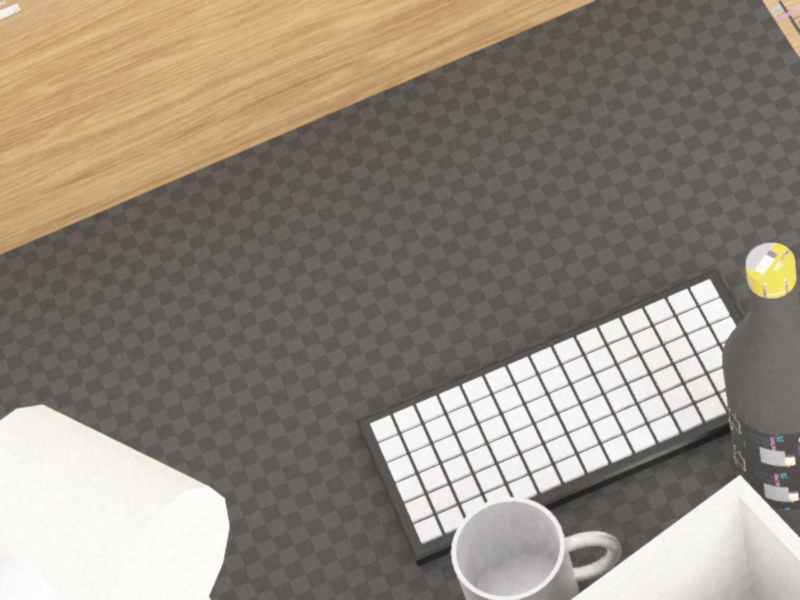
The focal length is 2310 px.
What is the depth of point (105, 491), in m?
1.206
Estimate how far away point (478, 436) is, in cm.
173.0
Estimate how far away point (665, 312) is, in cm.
175.7
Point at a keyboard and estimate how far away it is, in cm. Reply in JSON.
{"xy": [559, 415], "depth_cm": 173.0}
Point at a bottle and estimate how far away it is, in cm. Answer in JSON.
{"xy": [767, 383], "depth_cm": 149.5}
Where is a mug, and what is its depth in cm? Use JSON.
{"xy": [523, 553], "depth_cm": 168.5}
